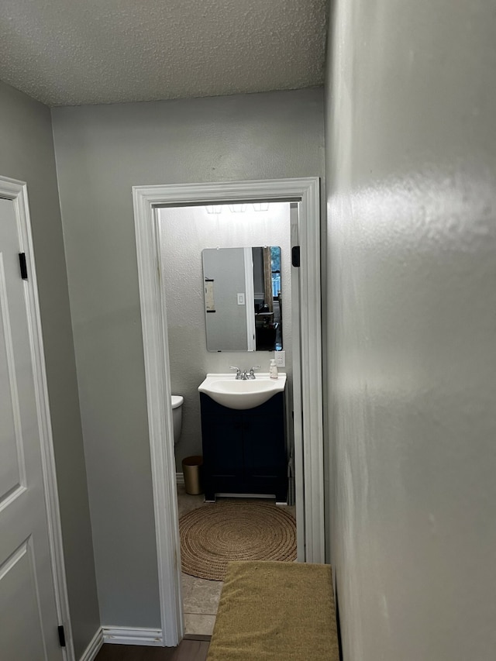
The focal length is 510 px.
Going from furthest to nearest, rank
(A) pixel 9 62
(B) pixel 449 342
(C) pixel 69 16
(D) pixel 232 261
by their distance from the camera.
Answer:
(D) pixel 232 261 → (A) pixel 9 62 → (C) pixel 69 16 → (B) pixel 449 342

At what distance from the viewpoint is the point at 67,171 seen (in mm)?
2166

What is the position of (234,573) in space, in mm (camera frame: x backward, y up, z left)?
(-1602, -764, 43)

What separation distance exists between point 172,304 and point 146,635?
223 cm

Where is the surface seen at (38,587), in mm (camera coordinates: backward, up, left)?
(-2010, -1016, 828)

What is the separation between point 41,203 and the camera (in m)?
2.05

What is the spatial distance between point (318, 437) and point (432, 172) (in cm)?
203

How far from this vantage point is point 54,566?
2.11m

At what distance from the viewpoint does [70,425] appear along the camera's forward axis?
2.23m

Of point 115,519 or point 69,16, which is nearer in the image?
point 69,16

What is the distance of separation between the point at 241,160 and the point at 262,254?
1.65 meters

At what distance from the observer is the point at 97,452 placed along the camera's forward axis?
2.32 m

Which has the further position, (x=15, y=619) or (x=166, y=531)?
(x=166, y=531)

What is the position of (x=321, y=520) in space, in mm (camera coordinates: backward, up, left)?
(-2213, -826, -319)

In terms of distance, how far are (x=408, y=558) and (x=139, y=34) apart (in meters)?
1.64

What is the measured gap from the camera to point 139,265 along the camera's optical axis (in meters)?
2.16

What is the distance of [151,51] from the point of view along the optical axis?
64.5 inches

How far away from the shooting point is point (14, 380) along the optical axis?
6.15 ft

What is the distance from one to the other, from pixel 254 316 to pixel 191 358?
1.97 feet

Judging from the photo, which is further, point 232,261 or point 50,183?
point 232,261

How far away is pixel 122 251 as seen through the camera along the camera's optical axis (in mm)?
2182

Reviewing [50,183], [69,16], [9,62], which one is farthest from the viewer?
[50,183]

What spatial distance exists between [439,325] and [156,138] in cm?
210
